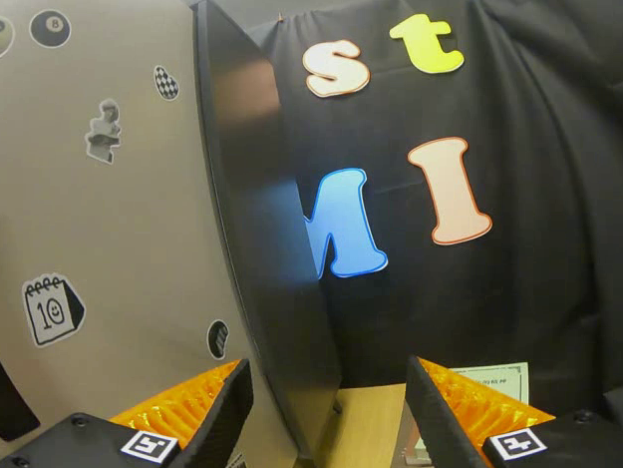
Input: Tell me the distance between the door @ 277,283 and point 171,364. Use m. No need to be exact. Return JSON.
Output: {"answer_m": 0.24}
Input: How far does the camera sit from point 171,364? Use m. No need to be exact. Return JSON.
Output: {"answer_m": 0.22}
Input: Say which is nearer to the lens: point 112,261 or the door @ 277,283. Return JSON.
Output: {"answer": "point 112,261"}
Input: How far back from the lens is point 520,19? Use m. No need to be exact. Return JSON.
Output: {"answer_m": 0.57}
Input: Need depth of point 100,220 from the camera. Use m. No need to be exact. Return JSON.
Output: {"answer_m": 0.19}
